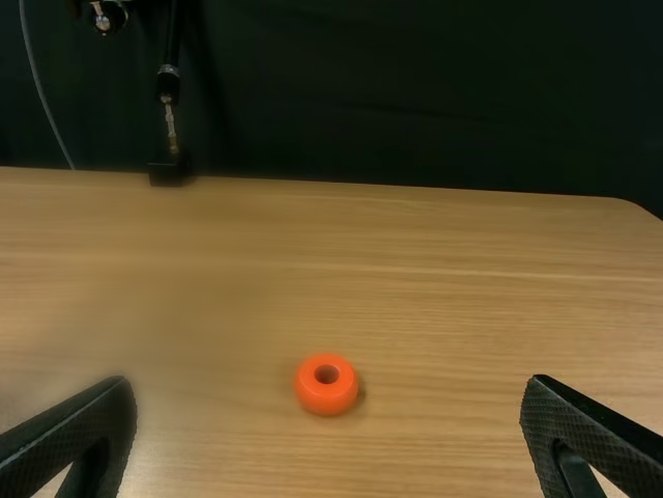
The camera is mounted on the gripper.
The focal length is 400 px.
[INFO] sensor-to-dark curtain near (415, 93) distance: 63.2 centimeters
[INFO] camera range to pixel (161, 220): 48.8 centimeters
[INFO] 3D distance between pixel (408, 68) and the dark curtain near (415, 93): 4.0 centimeters
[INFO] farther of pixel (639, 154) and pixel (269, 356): pixel (639, 154)
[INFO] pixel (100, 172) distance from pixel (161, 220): 20.6 centimeters
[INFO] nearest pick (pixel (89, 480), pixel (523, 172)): pixel (89, 480)
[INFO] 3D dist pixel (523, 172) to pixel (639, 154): 18.5 centimeters
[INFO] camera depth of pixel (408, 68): 61.5 centimeters
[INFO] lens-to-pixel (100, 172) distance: 61.0 centimeters
